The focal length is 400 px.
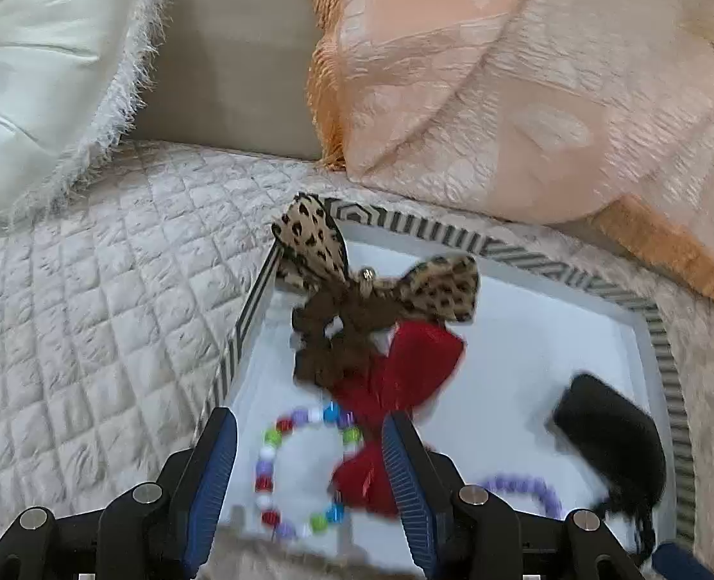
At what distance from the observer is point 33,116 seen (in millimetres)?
222

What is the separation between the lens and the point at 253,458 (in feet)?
0.63

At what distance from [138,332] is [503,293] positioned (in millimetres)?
272

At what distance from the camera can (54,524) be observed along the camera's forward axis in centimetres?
5.3

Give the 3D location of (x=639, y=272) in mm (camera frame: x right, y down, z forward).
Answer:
(330, -29, 375)

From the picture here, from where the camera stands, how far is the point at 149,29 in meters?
0.26

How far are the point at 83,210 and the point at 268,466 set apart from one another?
28.9 centimetres

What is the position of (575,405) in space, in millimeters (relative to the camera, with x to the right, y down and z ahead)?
(142, 69, 217)

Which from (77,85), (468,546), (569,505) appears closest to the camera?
(468,546)

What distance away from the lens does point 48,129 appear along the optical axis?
9.26 inches

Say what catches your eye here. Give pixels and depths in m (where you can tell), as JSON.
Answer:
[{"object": "multicoloured bead bracelet", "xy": [294, 472]}, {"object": "round white cushion", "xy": [18, 61], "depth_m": 0.196}, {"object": "black pouch", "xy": [614, 434], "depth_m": 0.206}, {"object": "leopard bow scrunchie", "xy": [332, 267], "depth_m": 0.251}, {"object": "red bow", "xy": [403, 369], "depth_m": 0.212}, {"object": "purple bead bracelet", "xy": [531, 488]}]

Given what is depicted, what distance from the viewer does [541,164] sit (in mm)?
323

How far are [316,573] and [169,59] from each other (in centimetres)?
47.2

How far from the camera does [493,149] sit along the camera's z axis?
333 mm

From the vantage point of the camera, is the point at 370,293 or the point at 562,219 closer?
the point at 370,293

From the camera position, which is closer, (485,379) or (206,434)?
(206,434)

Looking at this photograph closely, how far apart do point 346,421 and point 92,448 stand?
15.1 centimetres

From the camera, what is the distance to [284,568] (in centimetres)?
16.0
